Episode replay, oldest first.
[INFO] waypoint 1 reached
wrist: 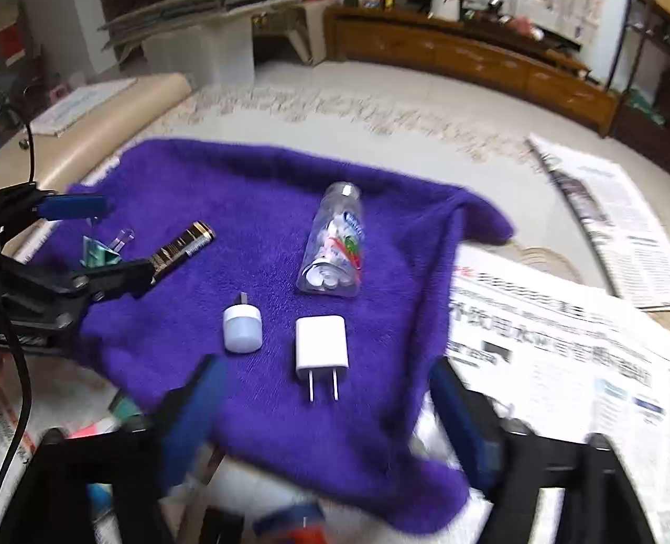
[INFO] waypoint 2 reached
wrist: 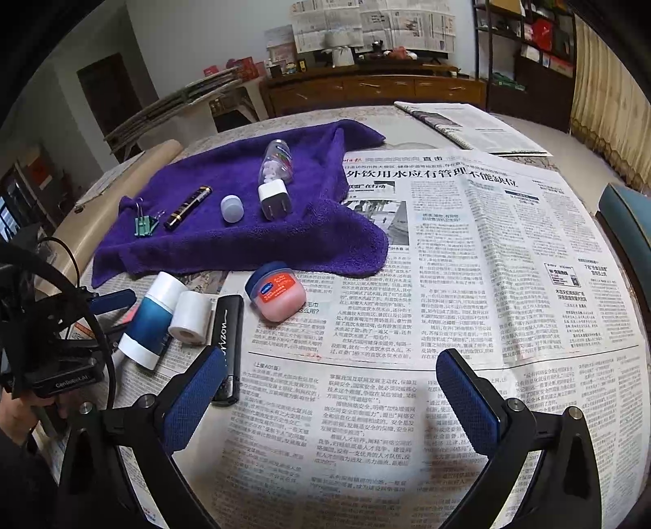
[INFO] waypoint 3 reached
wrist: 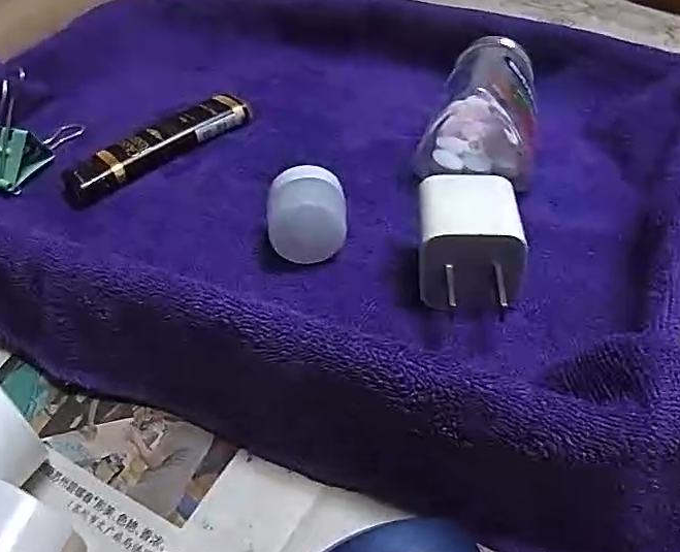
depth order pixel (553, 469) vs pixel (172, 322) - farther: pixel (172, 322)
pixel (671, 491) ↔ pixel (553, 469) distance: 2.5cm
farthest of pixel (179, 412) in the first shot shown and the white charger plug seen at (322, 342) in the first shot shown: the white charger plug seen at (322, 342) in the first shot shown
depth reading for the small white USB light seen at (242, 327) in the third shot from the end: 17.5cm
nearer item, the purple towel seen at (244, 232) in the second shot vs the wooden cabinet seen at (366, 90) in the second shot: the purple towel
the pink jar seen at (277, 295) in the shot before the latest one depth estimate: 16.0cm
